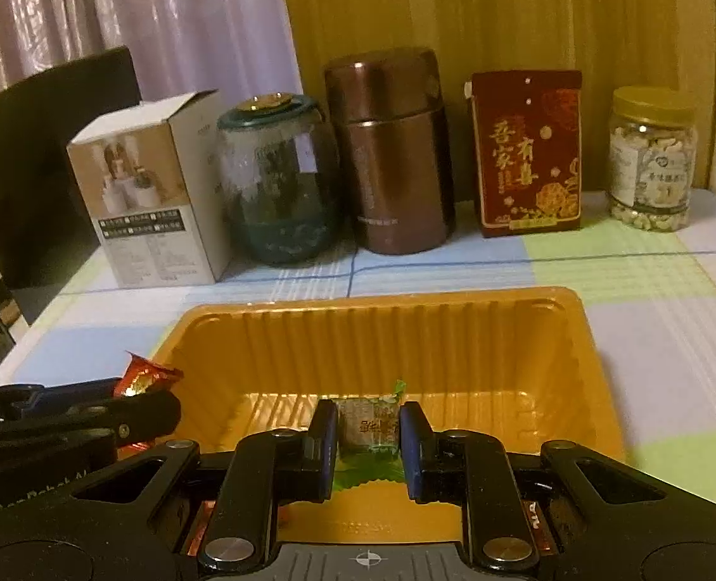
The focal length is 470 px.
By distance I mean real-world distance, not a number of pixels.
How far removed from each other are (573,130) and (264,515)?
1.438 feet

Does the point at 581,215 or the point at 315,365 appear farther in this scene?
the point at 581,215

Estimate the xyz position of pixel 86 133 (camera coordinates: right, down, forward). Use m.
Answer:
(-0.286, -0.166, 0.421)

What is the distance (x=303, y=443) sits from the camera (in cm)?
9.8

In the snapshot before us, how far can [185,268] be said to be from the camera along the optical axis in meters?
0.476

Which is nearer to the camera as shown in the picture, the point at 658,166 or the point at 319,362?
the point at 319,362

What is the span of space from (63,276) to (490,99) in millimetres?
774

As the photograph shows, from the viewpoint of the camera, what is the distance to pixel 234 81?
1.300 metres

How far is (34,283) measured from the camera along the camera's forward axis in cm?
77.9

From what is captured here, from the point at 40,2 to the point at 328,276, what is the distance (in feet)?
5.070

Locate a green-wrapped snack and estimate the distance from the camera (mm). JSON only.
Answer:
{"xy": [369, 428], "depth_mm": 125}

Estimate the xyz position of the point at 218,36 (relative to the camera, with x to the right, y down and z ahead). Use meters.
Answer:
(-0.414, -0.752, 1.216)

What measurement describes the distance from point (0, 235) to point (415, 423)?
3.117ft

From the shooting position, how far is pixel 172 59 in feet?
4.104

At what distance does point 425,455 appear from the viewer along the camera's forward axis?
9.4 cm

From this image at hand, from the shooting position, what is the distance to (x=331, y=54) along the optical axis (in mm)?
465

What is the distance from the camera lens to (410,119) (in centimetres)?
40.8

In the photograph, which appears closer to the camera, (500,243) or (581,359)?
(581,359)
